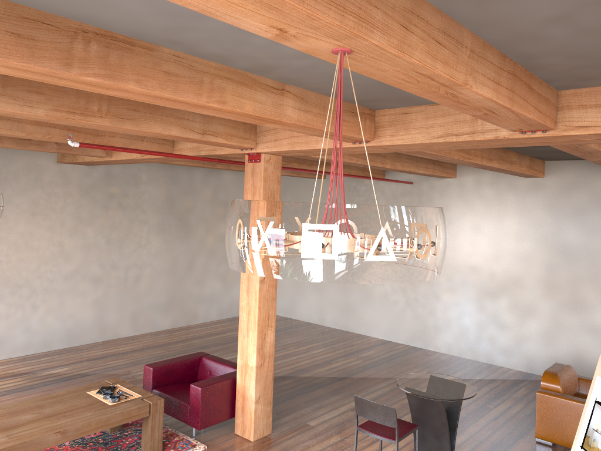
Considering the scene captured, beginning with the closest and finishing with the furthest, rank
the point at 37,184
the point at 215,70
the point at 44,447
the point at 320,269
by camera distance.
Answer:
the point at 320,269, the point at 215,70, the point at 44,447, the point at 37,184

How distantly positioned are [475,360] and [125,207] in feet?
22.1

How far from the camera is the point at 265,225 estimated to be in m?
1.61

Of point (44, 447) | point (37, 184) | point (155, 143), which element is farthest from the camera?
point (37, 184)

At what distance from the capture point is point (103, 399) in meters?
5.13

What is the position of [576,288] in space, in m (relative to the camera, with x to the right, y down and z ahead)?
(4.20, 1.32, 7.92)

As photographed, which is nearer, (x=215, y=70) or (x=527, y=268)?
(x=215, y=70)

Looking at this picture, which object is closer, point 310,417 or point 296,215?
point 296,215

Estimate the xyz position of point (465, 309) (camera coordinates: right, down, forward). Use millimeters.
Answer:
(2864, 1873, 9046)

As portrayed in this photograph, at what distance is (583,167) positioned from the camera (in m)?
7.90

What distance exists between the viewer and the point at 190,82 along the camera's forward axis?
3.03 meters

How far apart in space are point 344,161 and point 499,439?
3696mm

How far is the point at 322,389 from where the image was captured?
284 inches

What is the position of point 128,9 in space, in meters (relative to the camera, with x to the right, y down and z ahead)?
(-0.77, -0.86, 2.33)

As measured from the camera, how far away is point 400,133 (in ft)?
14.3

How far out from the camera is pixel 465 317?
29.7 ft

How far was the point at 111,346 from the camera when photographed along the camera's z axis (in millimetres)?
8938

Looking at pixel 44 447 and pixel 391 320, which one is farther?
pixel 391 320

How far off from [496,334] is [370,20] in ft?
26.3

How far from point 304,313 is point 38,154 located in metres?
6.19

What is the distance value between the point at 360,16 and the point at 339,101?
312mm

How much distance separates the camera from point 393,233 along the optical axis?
1.56m

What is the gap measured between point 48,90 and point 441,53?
296 cm
